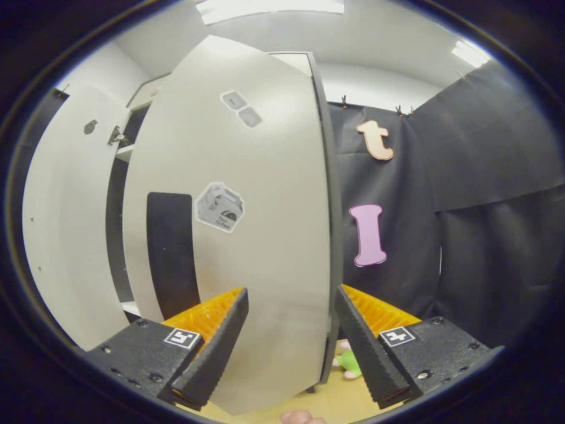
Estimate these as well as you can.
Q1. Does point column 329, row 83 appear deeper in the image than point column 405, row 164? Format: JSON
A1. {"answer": true}

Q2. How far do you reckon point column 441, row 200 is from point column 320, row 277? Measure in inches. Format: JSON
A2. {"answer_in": 35}

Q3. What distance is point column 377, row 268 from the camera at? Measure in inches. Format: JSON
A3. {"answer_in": 30}

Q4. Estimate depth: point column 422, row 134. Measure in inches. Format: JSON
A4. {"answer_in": 31}

